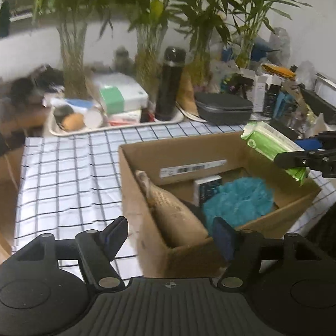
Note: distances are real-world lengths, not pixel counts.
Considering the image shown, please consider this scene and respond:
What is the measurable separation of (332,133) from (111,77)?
0.699m

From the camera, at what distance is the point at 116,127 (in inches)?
23.12

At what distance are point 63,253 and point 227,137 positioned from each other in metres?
0.306

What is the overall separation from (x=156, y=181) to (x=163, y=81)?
0.385m

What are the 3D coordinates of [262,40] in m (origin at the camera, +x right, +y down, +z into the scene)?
(0.659, -0.904, 1.145)

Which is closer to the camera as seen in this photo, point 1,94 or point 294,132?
point 294,132

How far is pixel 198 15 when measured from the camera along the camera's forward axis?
596 millimetres

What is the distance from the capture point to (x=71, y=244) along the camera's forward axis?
0.283 ft

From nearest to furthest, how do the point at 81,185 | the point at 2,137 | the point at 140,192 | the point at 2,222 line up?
the point at 140,192 < the point at 81,185 < the point at 2,137 < the point at 2,222

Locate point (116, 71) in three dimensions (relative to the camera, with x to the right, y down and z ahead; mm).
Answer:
(-268, -506, 974)

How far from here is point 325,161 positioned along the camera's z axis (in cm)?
17.2

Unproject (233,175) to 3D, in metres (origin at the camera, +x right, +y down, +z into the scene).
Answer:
(0.129, 0.014, 0.399)

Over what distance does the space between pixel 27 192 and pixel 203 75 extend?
29.36 inches

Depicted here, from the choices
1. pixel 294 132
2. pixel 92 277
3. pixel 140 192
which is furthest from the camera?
pixel 294 132

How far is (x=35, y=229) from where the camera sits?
0.318 meters

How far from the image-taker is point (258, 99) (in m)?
0.783

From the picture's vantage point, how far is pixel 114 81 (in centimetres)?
66.0

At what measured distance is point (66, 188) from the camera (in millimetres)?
403

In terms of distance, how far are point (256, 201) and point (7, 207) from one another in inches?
42.27

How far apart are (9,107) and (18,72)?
12.43 inches

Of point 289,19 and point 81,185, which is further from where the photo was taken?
point 289,19

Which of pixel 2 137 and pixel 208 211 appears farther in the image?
pixel 2 137

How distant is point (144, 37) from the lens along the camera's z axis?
585 millimetres
